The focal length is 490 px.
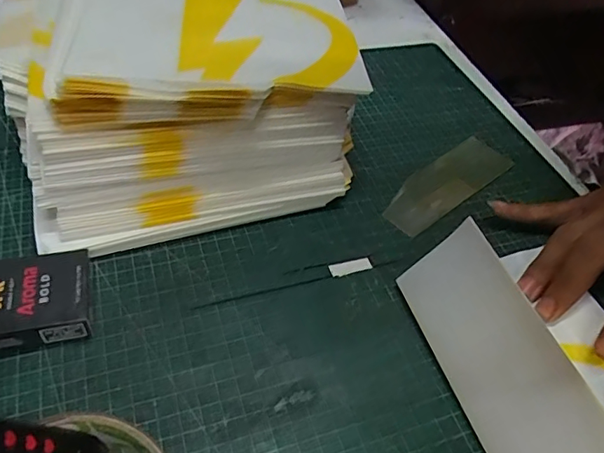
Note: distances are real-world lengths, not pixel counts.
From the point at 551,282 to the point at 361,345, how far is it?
123mm

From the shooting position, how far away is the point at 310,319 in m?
0.279

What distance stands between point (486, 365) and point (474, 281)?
0.144ft

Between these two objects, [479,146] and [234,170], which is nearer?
[234,170]

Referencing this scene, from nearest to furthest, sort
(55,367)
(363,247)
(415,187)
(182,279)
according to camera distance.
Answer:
(55,367) < (182,279) < (363,247) < (415,187)

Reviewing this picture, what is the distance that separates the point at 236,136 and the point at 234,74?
1.38 inches

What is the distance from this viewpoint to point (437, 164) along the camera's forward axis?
0.379m

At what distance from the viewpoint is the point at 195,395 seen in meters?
0.243

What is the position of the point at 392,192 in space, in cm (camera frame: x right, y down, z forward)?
(6.4, -2.4, 35.4)

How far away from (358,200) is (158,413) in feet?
0.612

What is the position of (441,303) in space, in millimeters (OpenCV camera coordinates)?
(77, 43, 274)

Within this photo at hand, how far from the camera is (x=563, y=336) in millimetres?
290

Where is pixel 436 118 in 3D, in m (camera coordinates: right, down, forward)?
(0.114, -0.092, 0.418)

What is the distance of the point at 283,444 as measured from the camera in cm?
23.3

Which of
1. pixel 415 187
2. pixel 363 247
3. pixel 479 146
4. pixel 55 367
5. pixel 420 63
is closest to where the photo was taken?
pixel 55 367

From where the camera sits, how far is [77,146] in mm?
262

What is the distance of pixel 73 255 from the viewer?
0.886 feet

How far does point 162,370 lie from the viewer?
250mm

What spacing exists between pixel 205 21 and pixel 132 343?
20.9cm

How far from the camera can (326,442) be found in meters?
0.235

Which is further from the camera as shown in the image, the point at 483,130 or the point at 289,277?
the point at 483,130

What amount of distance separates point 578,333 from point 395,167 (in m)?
0.163

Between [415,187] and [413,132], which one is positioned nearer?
[415,187]
